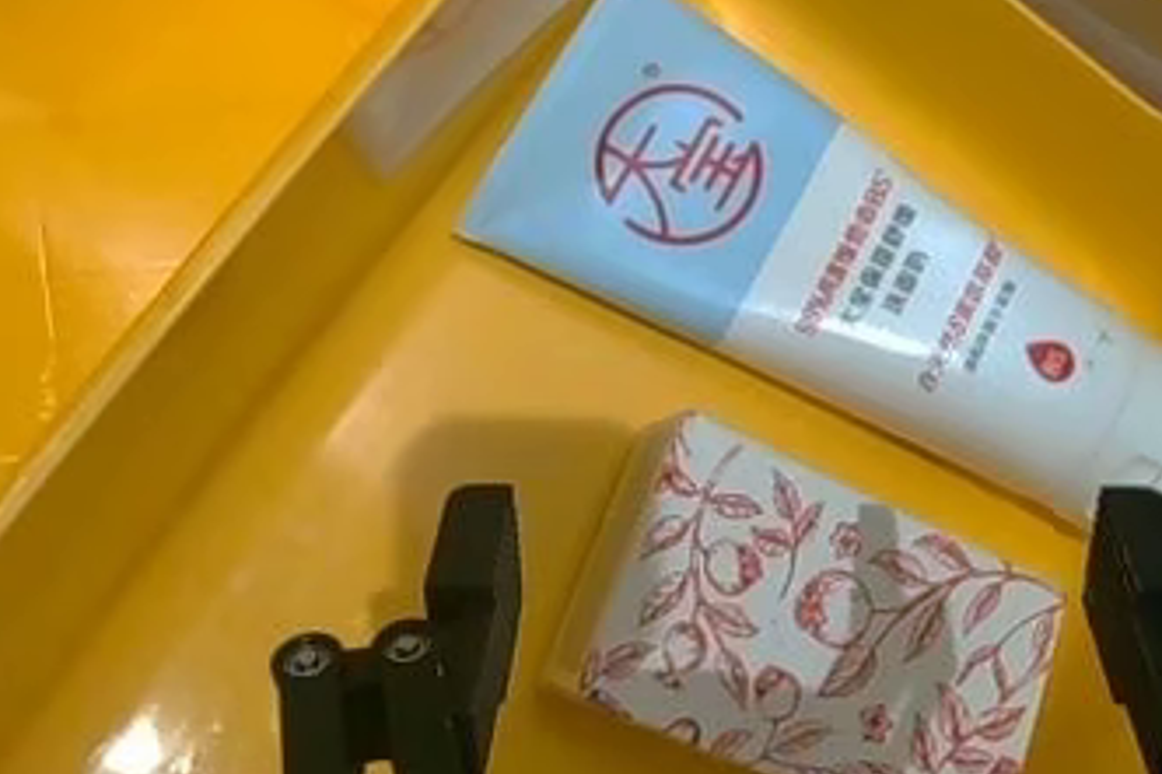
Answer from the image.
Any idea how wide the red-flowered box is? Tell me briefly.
I'd estimate 6.0 cm.
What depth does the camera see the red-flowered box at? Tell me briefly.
It's 28.4 cm away.
